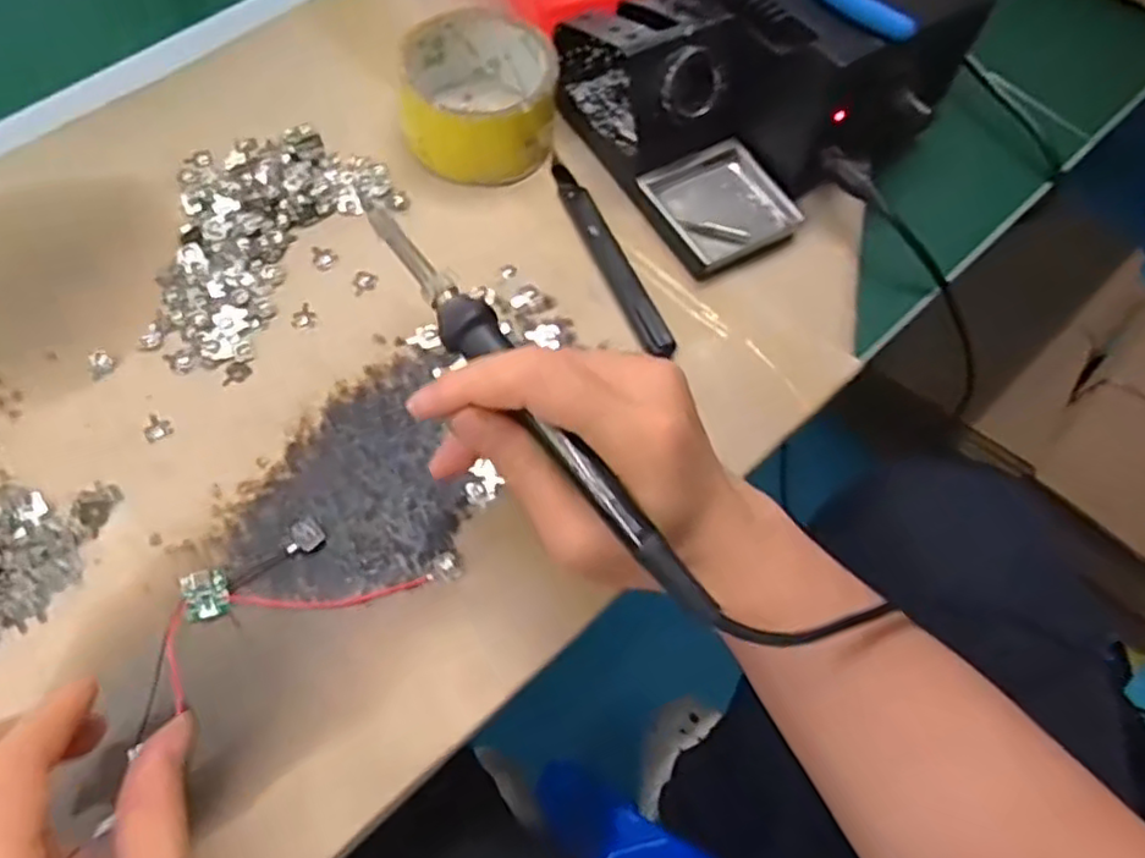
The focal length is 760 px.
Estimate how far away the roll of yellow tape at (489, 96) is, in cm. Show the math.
Edge pixels: (479, 7), (479, 187)
Real size ≈ 10.1 cm
Apparent size = 187 - 7 = 180 px
Distance from the camera = focal length * real size / apparent size = 760 * 10.1 / 180 = 42.6 cm
